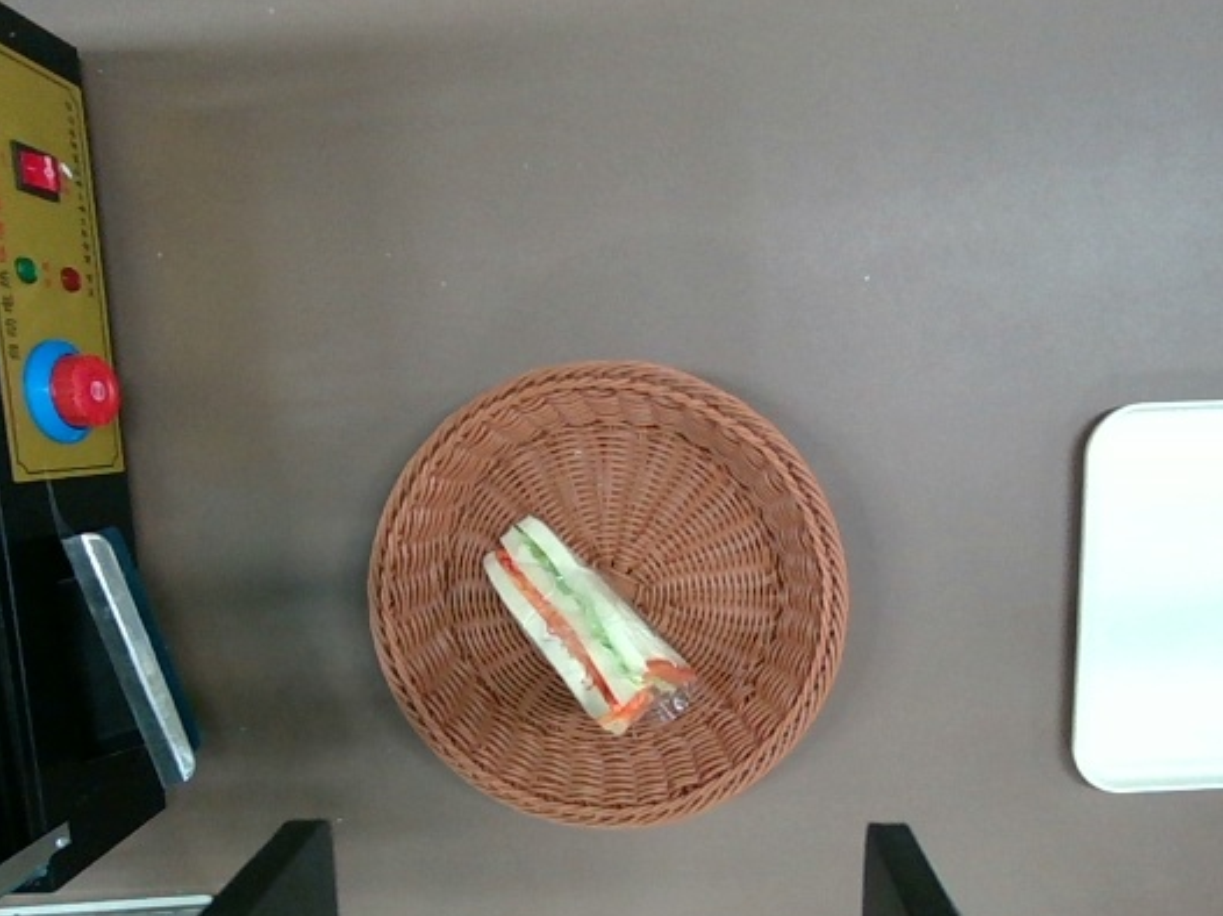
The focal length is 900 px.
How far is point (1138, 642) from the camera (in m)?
0.60
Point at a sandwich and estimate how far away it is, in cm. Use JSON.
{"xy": [591, 626], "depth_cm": 50.9}
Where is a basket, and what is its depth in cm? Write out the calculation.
Pixel: (447, 466)
Endpoints: (368, 595), (847, 595)
Apparent size = 847 - 368 = 479 px
Physical size: about 29.1 cm
Distance = focal length * physical size / apparent size = 900 * 29.1 / 479 = 54.7 cm
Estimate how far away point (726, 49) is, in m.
0.54
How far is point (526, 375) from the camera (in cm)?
52.4
